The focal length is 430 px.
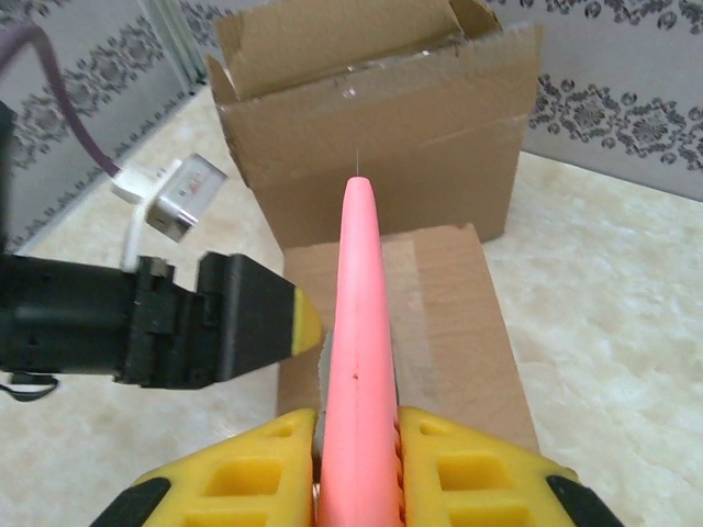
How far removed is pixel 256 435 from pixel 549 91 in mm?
503

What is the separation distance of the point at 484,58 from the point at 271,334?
234mm

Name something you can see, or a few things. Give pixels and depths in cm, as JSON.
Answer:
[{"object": "pink utility knife", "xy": [358, 318], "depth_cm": 9.1}]

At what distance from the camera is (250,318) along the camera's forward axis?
0.203 m

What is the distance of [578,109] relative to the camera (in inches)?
18.24

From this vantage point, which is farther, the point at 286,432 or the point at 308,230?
the point at 308,230

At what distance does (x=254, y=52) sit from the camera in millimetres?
395

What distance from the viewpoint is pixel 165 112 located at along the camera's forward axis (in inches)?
29.86

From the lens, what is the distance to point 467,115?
1.071ft

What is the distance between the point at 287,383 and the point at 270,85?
0.296 metres

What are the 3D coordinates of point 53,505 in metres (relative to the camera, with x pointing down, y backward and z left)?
(0.217, -0.391, 0.273)

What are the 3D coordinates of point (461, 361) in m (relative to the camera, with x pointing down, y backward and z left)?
(0.053, -0.244, -0.062)

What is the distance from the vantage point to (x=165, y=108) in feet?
2.478

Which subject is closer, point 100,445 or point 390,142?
point 390,142

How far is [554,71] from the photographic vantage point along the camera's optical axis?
1.464ft

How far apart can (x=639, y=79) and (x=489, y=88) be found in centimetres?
20.8

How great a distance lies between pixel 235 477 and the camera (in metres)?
0.072

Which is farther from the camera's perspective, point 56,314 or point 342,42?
point 342,42
